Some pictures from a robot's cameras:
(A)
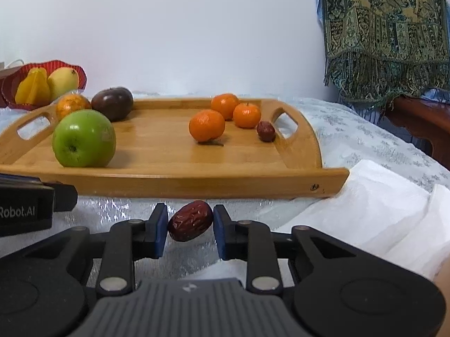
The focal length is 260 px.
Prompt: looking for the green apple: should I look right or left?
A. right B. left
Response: B

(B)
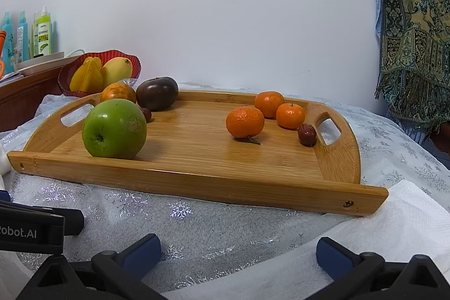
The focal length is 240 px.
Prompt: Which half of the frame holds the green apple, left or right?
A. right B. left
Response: B

